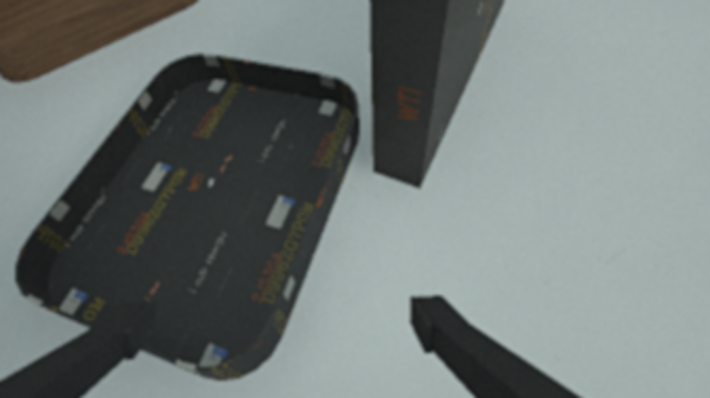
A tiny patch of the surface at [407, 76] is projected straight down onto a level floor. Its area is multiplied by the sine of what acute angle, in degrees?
0 degrees
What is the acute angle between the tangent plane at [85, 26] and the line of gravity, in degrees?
1 degree
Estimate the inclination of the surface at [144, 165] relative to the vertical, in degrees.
90 degrees
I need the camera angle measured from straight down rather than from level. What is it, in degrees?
30 degrees
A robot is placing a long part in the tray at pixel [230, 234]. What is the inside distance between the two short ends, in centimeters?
18 cm
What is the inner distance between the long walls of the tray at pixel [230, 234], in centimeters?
14 cm
